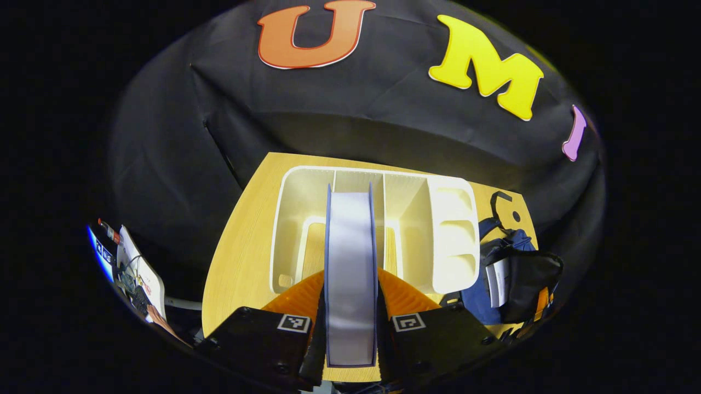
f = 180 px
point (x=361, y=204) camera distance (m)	0.129
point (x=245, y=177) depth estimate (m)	0.676
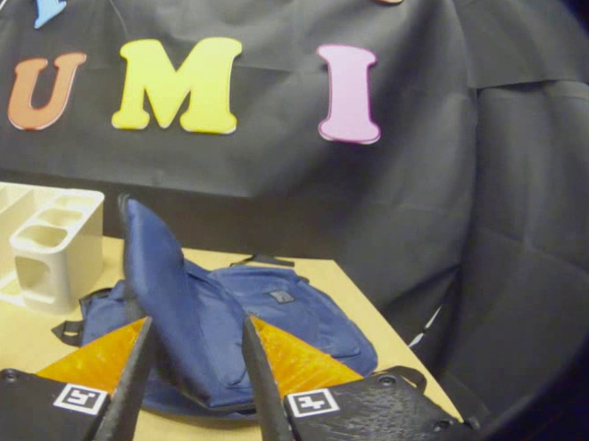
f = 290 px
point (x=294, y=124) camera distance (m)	0.702
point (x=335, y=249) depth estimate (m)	0.839
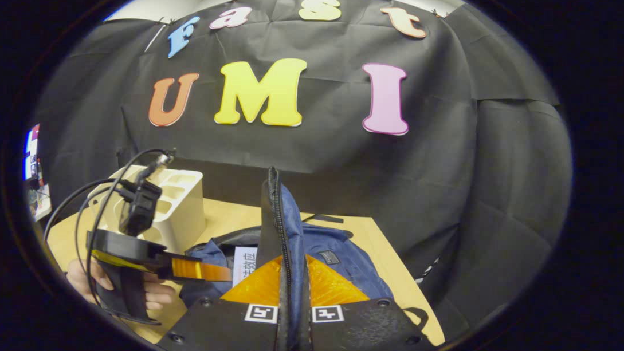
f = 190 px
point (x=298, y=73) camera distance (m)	0.601
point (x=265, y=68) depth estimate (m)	0.607
